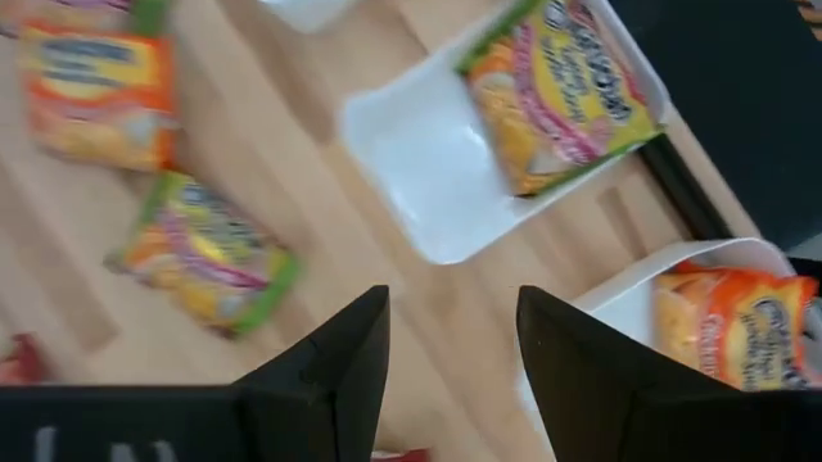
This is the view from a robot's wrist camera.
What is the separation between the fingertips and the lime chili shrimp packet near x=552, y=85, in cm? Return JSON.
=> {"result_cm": 22.0}
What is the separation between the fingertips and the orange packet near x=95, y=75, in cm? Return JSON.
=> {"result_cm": 40.7}
